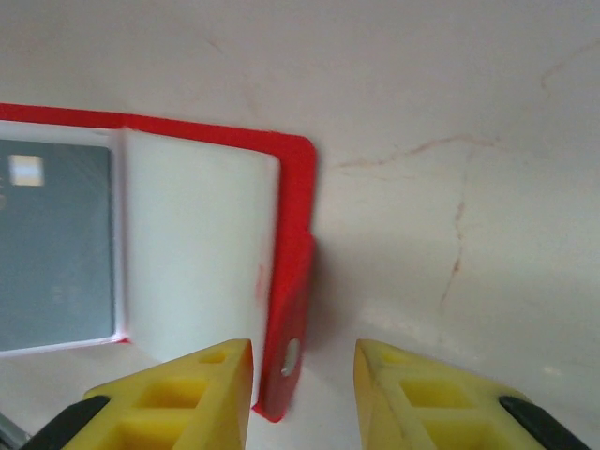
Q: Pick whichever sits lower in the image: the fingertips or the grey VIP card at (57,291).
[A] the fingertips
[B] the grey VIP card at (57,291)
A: A
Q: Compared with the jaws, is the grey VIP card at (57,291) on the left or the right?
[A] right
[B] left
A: B
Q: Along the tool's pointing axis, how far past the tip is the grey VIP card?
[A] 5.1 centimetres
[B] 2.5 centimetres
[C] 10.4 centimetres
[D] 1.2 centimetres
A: A
